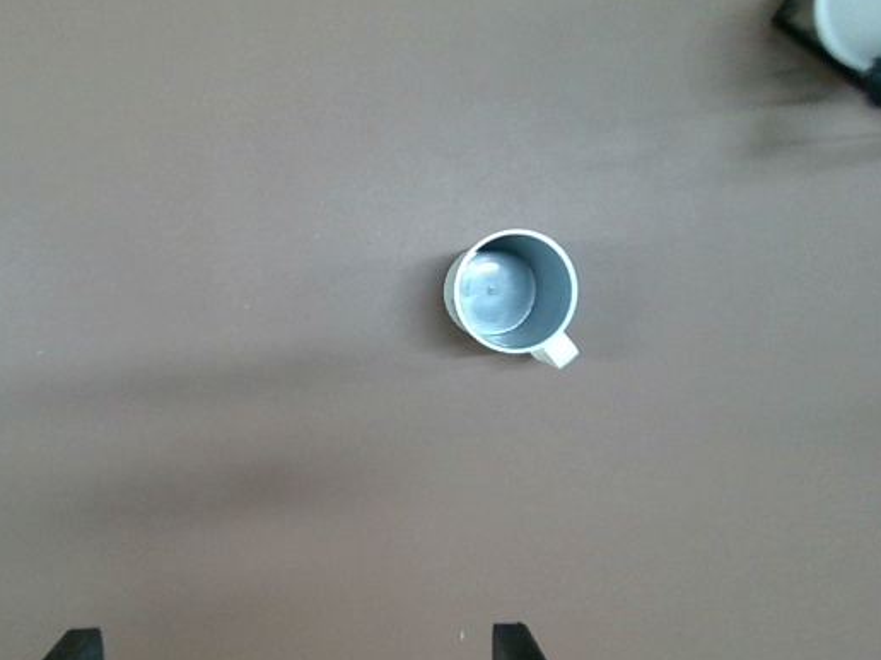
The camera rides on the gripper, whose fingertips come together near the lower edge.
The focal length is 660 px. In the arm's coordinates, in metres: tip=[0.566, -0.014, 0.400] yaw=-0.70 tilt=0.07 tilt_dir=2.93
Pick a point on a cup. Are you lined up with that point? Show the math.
Cup: pixel (513, 285)
Going straight down, the gripper lands at: (355, 396)
Offset right in the image ≈ 0.127 m
Offset up in the image ≈ 0.090 m
Image right, in the arm's axes = (cos(yaw), sin(yaw)) = (cos(-0.70), sin(-0.70)) = (0.765, -0.644)
Image up, in the arm's axes = (-sin(yaw), cos(yaw)) = (0.644, 0.765)
Move = offset right * image right + offset up * image up = 0.127 * (0.765, -0.644) + 0.090 * (0.644, 0.765) = (0.155, -0.013) m
Target = tip + move = (0.566, -0.014) + (0.155, -0.013) = (0.721, -0.027) m
Distance to move = sqrt(0.155^2 + (-0.013)^2) = 0.156 m
Lined up (within 0.02 m)? 0.156 >= 0.02, so no
